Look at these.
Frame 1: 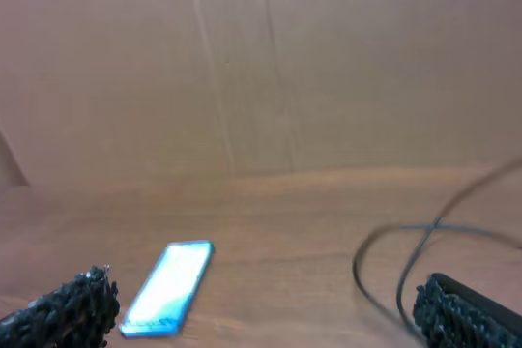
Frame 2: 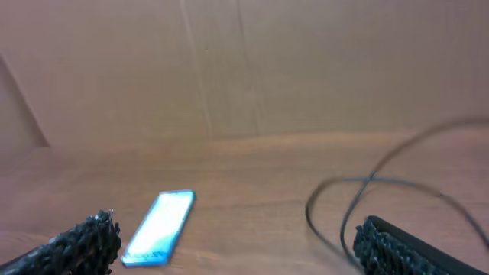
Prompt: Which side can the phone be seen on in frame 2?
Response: left

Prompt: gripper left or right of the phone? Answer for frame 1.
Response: right

